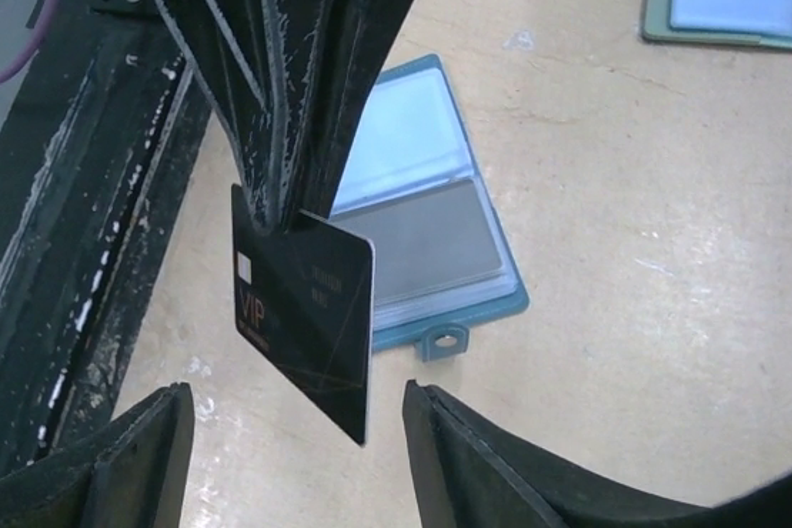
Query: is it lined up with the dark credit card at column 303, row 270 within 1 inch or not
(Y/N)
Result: Y
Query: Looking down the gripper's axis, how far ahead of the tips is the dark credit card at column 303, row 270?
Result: 3.9 centimeters
